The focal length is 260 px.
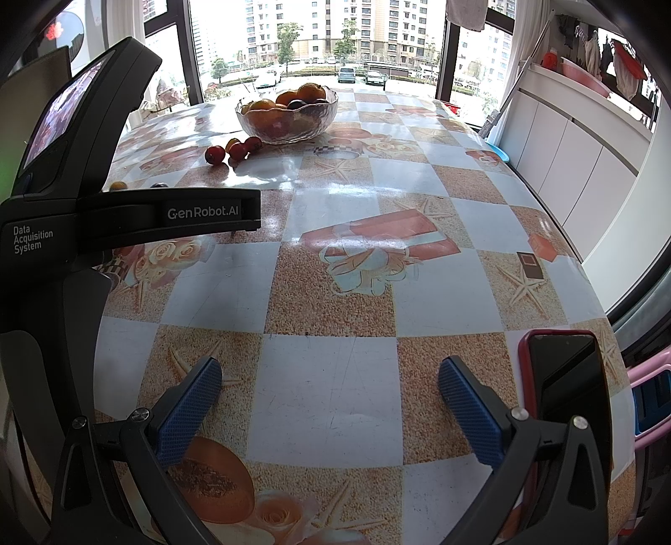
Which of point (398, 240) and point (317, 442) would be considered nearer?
point (317, 442)

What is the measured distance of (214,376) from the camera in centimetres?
10.2

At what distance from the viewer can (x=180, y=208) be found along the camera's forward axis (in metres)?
0.086

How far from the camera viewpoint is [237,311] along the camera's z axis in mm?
133

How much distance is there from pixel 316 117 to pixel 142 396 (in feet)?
0.951

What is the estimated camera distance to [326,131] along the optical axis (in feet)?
0.931

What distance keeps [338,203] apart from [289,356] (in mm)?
121

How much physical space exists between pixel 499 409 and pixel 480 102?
7.651 ft

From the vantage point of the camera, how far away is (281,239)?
16.4 cm

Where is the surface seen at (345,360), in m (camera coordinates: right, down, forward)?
(0.008, 0.034, 0.117)

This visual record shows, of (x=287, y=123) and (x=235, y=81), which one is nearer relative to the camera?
(x=287, y=123)

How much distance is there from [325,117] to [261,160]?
0.294 ft

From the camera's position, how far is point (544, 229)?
0.176 meters

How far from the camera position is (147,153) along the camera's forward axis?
0.300 m

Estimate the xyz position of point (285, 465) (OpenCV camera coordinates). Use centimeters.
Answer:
(-1.8, 7.4, 8.8)

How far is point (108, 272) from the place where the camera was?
5.96 inches

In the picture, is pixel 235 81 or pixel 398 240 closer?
pixel 398 240
